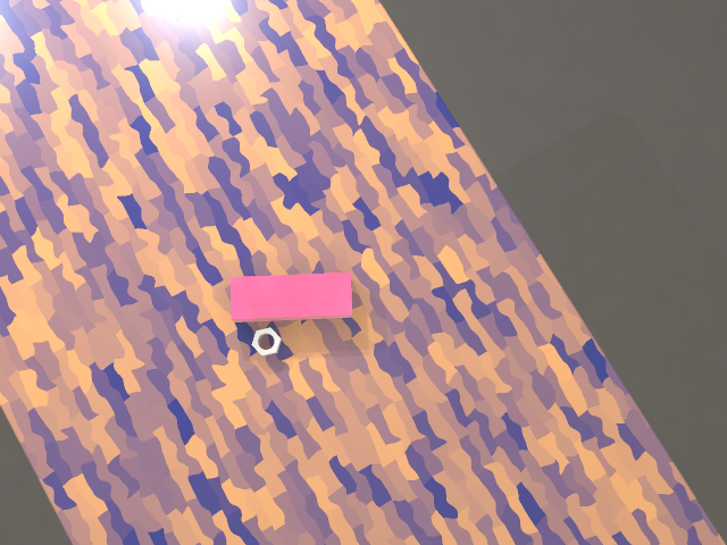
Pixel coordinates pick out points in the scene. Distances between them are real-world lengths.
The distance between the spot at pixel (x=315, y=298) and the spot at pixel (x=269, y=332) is 7.3 centimeters.
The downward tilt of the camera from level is 80 degrees.
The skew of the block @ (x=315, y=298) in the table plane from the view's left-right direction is 3 degrees.
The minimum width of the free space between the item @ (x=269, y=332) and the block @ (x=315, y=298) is 1.0 centimeters.
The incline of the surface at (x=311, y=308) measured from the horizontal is 0 degrees.
